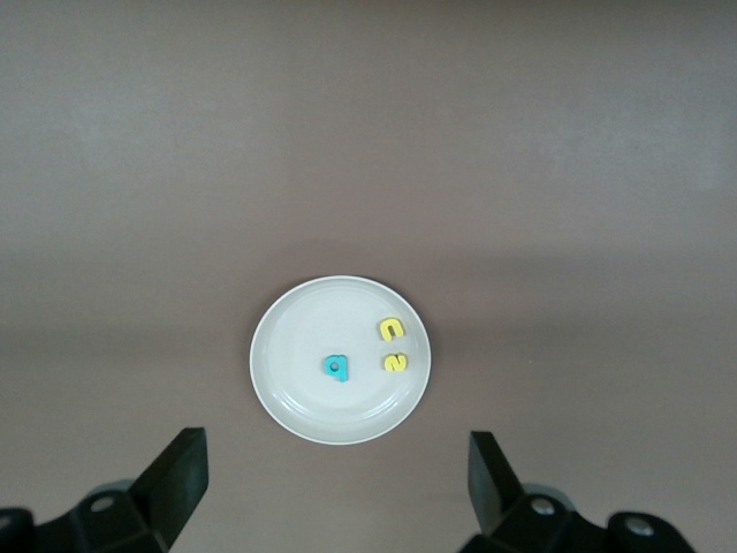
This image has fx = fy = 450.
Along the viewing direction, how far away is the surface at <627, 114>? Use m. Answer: 0.471 meters
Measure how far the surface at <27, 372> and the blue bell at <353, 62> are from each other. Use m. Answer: Not in this picture
